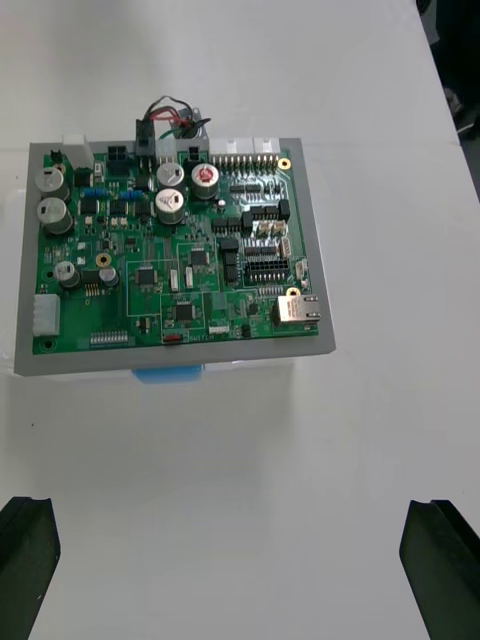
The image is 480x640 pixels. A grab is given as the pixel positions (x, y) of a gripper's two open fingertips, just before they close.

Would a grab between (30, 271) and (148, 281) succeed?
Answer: Yes

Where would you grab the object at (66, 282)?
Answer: [[38, 271], [140, 283]]

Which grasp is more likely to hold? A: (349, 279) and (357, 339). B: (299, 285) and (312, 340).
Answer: B

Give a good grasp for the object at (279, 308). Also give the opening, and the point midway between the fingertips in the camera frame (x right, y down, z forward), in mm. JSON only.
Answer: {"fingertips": [[291, 282], [297, 343]], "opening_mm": 40, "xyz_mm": [38, -5, 247]}

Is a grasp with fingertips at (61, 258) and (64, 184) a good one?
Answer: No

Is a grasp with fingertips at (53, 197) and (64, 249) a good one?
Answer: No

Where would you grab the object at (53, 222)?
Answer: [[13, 217], [103, 221]]

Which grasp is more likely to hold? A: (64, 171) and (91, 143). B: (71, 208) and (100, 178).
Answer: A

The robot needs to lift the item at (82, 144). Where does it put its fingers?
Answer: [[73, 131], [95, 187]]

